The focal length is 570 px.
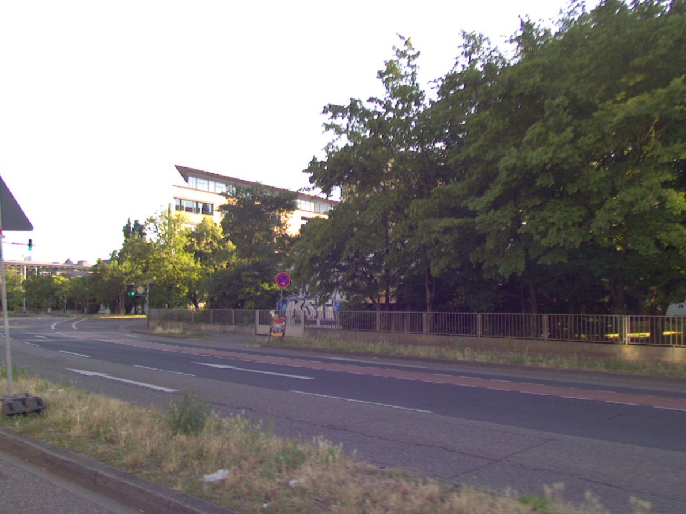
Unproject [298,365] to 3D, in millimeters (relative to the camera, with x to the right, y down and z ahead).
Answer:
(-1202, 2855, 15297)

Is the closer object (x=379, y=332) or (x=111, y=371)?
(x=111, y=371)

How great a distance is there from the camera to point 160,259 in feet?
147

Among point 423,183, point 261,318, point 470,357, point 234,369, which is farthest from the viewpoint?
point 261,318

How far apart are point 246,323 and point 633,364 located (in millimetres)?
20697

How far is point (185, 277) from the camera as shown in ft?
143

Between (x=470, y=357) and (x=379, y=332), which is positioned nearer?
(x=470, y=357)

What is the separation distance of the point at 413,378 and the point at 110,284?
236 ft

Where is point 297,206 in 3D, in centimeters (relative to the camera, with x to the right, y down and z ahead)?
(-290, -307, 3607)

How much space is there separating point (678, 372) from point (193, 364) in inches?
459

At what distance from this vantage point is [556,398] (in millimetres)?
10030

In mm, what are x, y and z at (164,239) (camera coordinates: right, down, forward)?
(-14439, -1368, 45658)

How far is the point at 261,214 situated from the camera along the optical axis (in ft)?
111

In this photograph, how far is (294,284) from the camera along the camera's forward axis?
26407 mm

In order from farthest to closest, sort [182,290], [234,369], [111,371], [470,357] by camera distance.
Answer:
[182,290]
[470,357]
[234,369]
[111,371]

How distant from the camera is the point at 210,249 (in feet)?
183

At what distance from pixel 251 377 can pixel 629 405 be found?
7173mm

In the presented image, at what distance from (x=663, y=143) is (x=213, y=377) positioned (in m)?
11.7

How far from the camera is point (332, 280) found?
1081 inches

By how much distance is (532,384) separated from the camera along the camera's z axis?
12181mm

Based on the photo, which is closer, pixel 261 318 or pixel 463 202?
pixel 463 202

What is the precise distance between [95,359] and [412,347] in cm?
997

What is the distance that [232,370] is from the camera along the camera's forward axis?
13461 mm
